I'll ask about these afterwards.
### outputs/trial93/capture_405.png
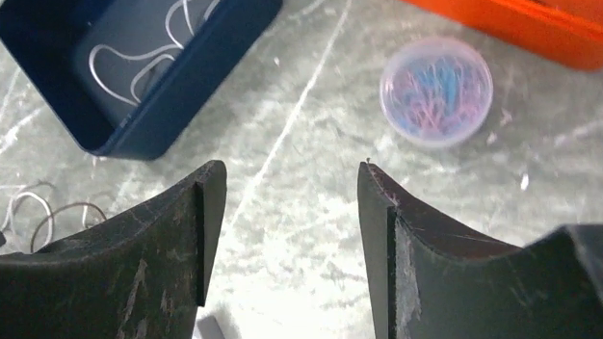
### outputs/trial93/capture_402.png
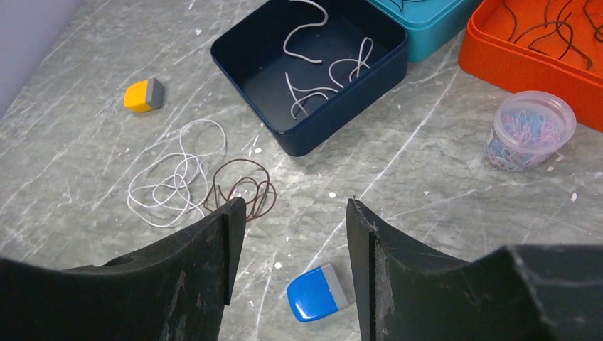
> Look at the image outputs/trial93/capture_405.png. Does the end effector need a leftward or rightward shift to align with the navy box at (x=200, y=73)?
Left.
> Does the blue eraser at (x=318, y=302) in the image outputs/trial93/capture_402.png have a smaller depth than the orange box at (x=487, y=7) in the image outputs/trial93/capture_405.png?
No.
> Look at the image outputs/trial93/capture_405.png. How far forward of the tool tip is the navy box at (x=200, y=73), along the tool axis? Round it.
14 cm.
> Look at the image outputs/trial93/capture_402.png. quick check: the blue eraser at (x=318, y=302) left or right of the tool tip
Right.
